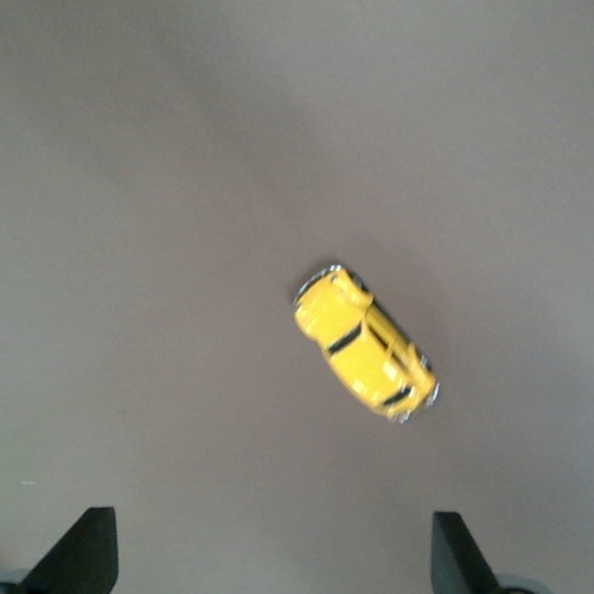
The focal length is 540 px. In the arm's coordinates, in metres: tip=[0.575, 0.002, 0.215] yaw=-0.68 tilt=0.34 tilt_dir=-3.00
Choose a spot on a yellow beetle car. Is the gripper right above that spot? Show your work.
Yellow beetle car: pixel (374, 358)
Spot straight below the gripper: (360, 324)
Offset right in the image: about 0.009 m
Offset up in the image: about -0.019 m
Image right, in the arm's axes = (cos(yaw), sin(yaw)) = (cos(-0.68), sin(-0.68)) = (0.778, -0.629)
Image up, in the arm's axes = (-sin(yaw), cos(yaw)) = (0.629, 0.778)
Move = offset right * image right + offset up * image up = 0.009 * (0.778, -0.629) + (-0.019) * (0.629, 0.778) = (-0.005, -0.020) m
Goal = tip + move = (0.575, 0.002) + (-0.005, -0.020) = (0.570, -0.018) m
Length of the move = sqrt((-0.005)^2 + (-0.020)^2) = 0.021 m
Lined up (within 0.02 m)? 0.021 >= 0.02, so no
